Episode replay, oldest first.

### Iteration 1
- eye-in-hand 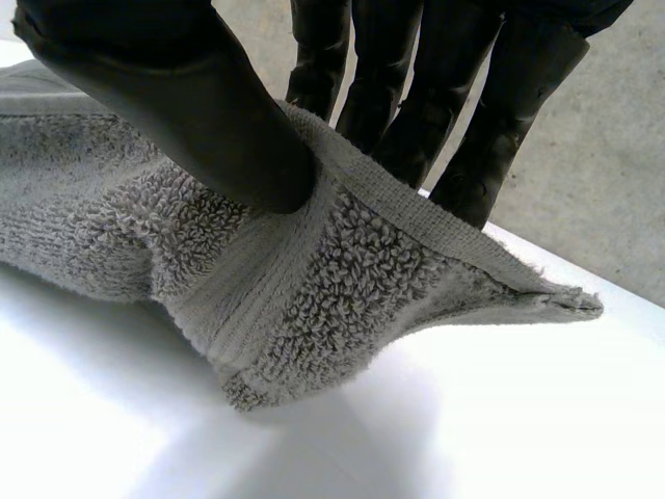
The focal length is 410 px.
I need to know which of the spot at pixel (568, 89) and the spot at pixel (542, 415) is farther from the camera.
spot at pixel (568, 89)
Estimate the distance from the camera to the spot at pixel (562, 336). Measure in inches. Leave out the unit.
15.6
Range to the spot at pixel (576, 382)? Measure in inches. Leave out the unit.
13.4

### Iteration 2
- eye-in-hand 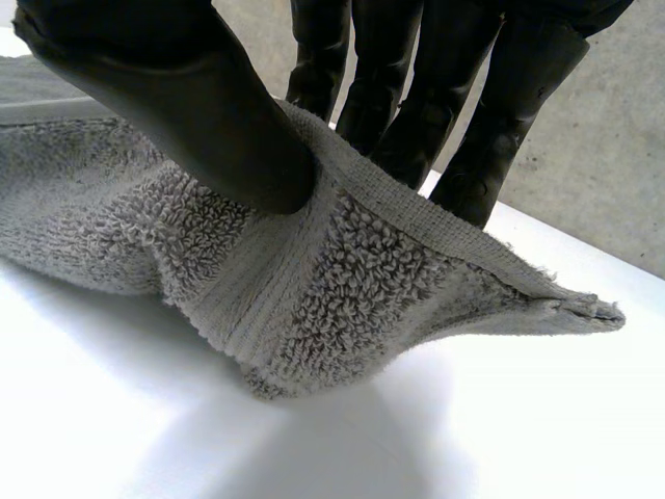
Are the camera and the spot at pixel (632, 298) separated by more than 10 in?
Yes.
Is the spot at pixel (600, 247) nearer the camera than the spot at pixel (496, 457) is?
No.
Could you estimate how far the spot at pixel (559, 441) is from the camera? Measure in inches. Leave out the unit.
10.2

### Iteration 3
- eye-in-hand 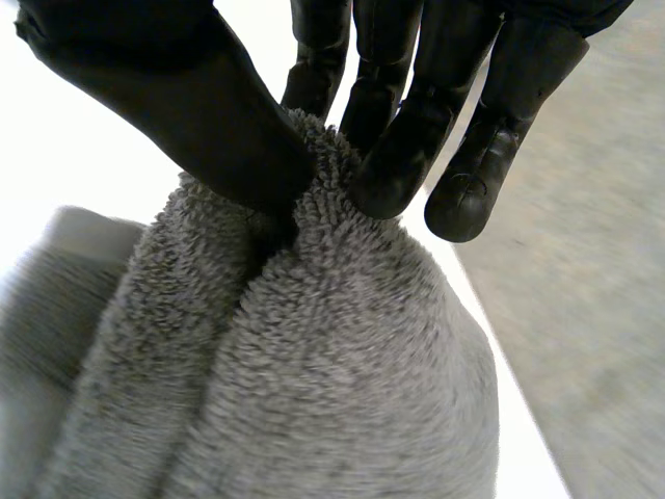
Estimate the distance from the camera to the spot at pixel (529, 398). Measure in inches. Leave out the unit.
23.0
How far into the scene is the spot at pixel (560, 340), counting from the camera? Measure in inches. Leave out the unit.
22.8
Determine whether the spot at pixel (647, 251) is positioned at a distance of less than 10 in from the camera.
No.
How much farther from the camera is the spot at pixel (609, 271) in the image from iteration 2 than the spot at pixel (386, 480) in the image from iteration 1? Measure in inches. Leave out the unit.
11.7
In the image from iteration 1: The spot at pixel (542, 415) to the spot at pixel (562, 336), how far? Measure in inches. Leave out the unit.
5.0
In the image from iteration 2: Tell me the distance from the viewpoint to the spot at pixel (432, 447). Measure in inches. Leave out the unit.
9.1
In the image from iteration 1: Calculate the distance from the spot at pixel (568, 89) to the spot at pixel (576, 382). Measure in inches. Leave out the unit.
16.0
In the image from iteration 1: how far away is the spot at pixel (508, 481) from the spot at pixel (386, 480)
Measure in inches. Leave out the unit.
3.2
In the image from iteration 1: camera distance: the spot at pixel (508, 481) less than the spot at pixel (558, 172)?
Yes.
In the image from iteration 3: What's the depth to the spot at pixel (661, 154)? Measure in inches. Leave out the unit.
22.0
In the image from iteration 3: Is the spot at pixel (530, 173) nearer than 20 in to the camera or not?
No.
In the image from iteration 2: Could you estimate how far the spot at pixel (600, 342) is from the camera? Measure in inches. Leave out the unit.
14.1
